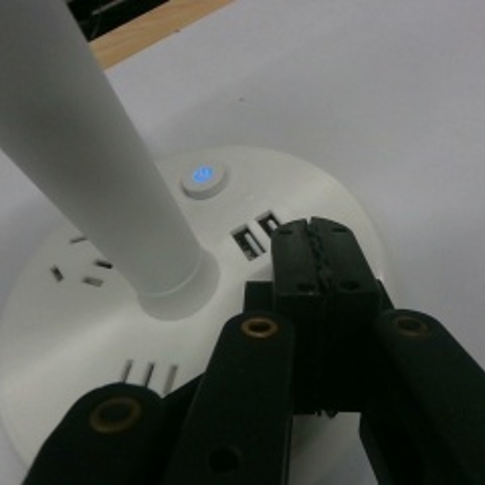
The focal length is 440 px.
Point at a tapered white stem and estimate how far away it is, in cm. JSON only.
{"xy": [69, 130], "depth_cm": 7.4}
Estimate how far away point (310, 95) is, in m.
0.214
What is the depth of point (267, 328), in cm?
7.3
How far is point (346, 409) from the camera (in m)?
0.082
